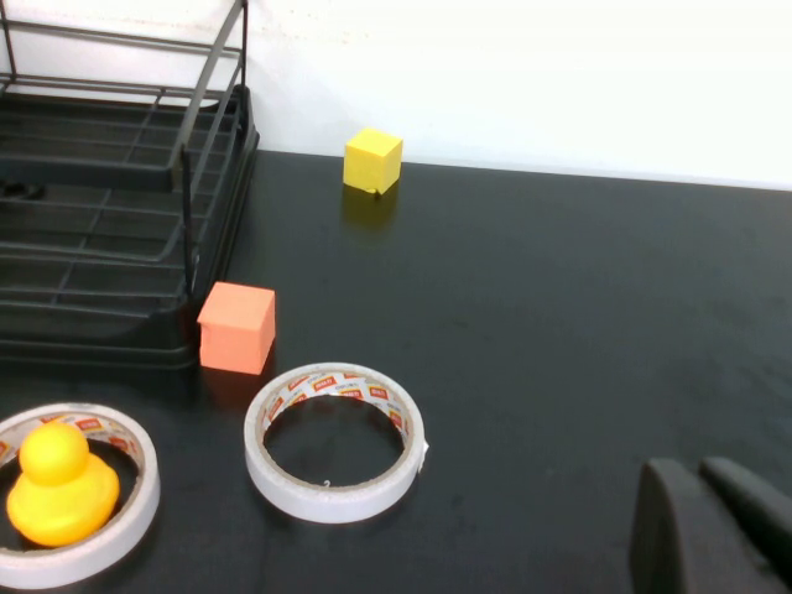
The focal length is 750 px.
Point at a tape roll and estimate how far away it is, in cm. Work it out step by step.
Position in the image: (303, 500)
Edges: (246, 452), (424, 433)
Size in the image = √((424 - 246)² + (452 - 433)²) = 179 px
Real size ≈ 8.9 cm
Distance from the camera = focal length × real size / size in the image = 750 × 8.9 / 179 = 37.3 cm
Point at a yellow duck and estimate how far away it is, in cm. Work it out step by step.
Position in the image: (64, 495)
Edges: (50, 545), (80, 430)
Size in the image = √((80 - 50)² + (545 - 430)²) = 119 px
Real size ≈ 5.1 cm
Distance from the camera = focal length × real size / size in the image = 750 × 5.1 / 119 = 32.1 cm
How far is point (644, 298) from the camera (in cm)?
52.6
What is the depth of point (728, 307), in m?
0.527
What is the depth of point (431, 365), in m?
0.454
